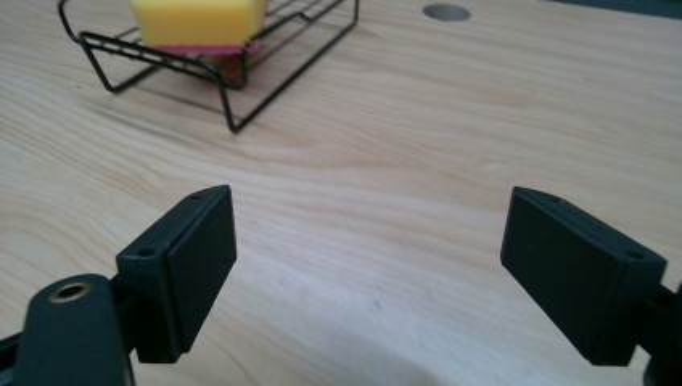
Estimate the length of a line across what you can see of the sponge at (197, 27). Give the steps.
True size ≈ 7.0 cm
Edge pixels: (139, 27), (261, 27)
Size in pixels = 261 - 139 = 122 px
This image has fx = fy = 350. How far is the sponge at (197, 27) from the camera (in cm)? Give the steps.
Depth = focal length × true size / size in pixels = 350 × 7.0 / 122 = 20.1 cm
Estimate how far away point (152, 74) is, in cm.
26.6
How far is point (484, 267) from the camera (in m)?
0.156
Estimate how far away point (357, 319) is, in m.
0.140
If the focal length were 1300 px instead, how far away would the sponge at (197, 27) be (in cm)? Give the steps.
Depth = focal length × true size / size in pixels = 1300 × 7.0 / 122 = 74.6 cm
